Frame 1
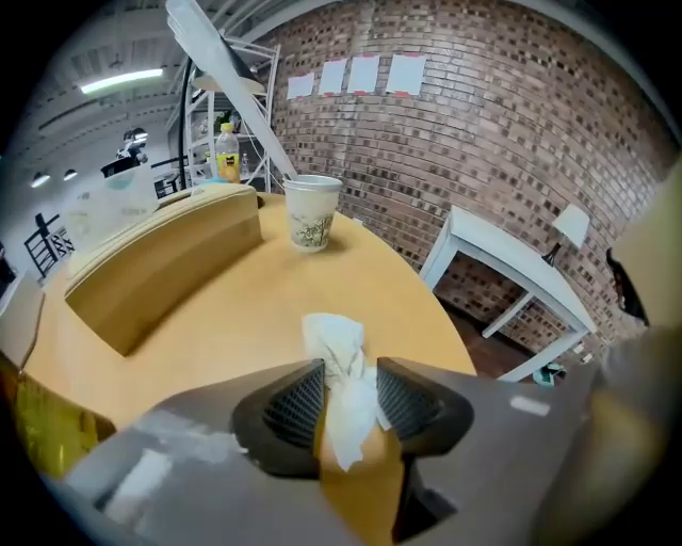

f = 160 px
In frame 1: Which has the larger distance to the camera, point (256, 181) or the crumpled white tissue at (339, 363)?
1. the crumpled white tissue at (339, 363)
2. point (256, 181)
2

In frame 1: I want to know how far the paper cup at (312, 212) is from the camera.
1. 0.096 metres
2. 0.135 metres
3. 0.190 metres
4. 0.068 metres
3

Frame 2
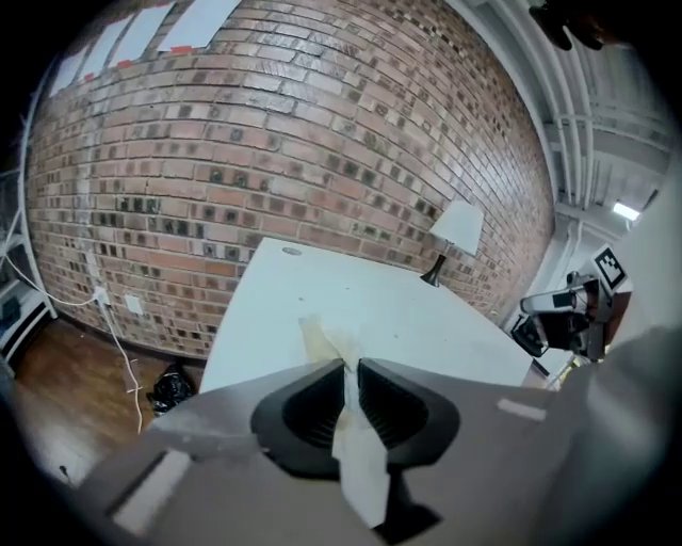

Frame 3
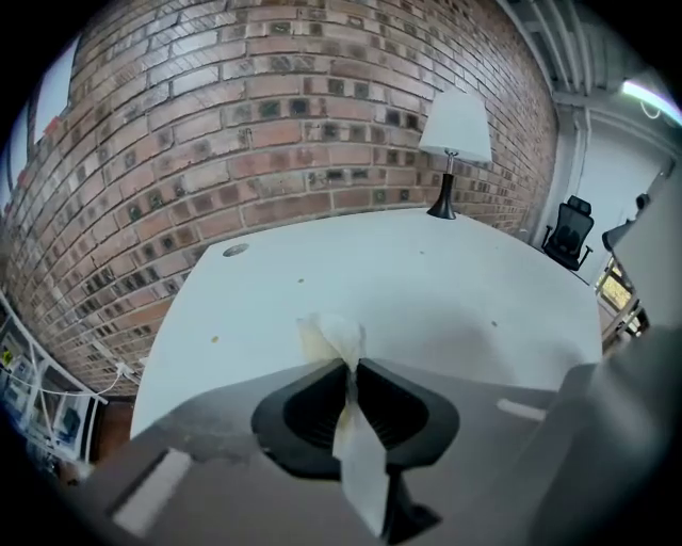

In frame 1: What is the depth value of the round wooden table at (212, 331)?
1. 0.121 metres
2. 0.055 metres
1

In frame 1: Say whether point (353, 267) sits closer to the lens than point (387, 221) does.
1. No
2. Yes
2

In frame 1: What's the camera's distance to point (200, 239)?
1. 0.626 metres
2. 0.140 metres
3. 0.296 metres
2

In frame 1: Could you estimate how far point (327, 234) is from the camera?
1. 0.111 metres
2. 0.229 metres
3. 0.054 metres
2

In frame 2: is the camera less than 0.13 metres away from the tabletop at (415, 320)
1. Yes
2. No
2

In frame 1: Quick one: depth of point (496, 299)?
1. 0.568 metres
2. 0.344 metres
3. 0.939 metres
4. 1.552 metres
3

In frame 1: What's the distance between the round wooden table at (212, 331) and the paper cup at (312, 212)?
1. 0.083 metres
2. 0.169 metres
2

